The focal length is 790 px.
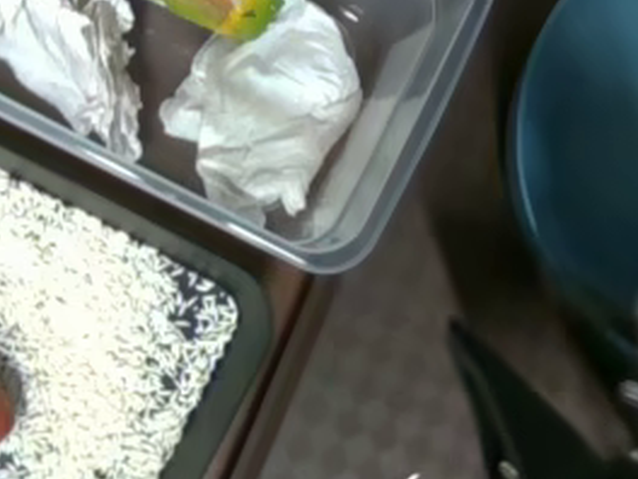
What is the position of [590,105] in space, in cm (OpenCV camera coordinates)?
(13.6, -6.7, 38.5)

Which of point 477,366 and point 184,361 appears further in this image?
point 184,361

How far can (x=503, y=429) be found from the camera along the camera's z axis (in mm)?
241

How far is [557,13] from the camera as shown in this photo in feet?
1.107

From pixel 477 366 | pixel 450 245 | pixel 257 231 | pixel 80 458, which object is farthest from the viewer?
pixel 450 245

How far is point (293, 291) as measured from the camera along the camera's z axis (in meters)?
0.354

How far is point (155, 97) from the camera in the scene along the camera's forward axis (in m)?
0.336

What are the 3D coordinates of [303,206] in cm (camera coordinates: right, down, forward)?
(-0.7, -1.4, 33.8)

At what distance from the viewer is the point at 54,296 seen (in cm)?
32.9

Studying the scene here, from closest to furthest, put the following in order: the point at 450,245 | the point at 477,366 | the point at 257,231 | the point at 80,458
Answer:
the point at 477,366 → the point at 257,231 → the point at 80,458 → the point at 450,245

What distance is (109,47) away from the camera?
0.985 feet

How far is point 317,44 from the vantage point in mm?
328

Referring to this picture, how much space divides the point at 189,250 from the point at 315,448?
0.105 meters

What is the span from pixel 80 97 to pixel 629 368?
8.86 inches

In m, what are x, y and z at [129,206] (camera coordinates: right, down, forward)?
(-0.080, -0.014, 0.335)

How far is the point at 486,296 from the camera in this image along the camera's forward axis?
375 millimetres

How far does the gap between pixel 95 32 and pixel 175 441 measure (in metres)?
0.172

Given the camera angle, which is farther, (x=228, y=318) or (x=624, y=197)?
(x=624, y=197)

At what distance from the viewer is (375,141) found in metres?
0.302

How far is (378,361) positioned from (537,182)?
113 millimetres

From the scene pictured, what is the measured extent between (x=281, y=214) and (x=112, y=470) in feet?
0.422

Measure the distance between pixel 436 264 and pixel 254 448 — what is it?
117 millimetres

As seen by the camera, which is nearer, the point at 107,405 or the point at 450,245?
the point at 107,405
